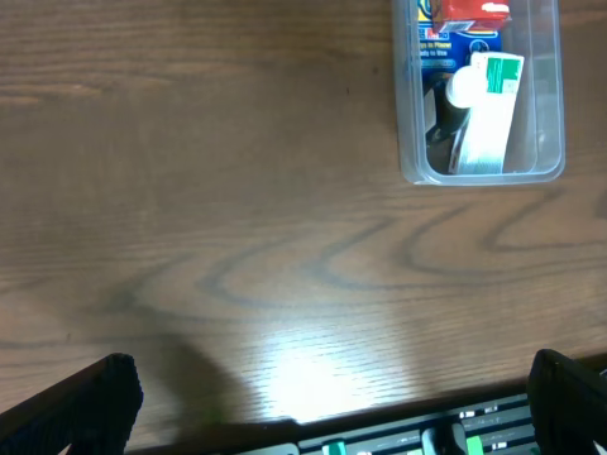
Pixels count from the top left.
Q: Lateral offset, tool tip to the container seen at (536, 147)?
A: 203 millimeters right.
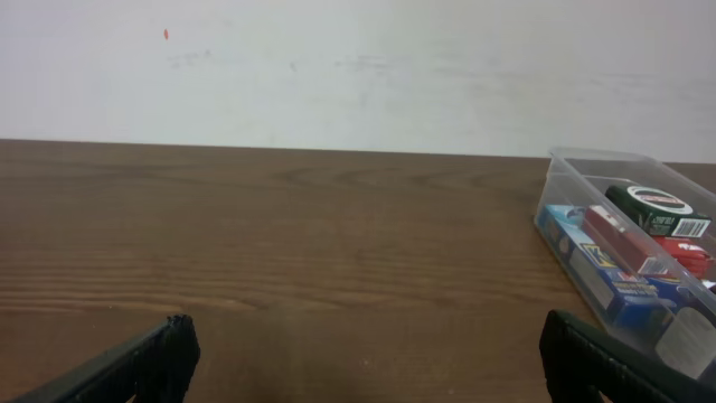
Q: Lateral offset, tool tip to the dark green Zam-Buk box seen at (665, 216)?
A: 283 millimeters right.
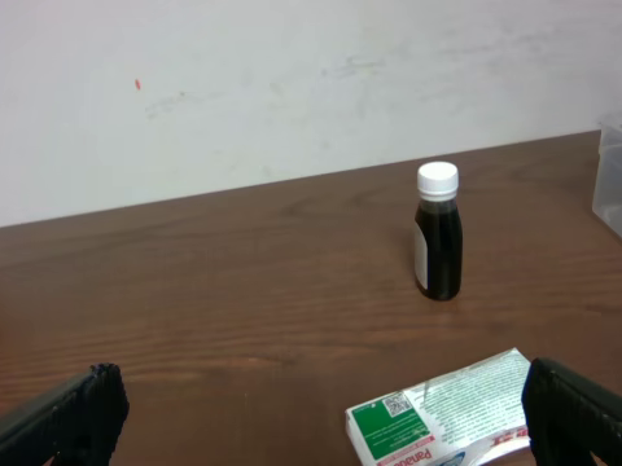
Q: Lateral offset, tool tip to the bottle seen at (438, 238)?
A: 98 millimeters right.
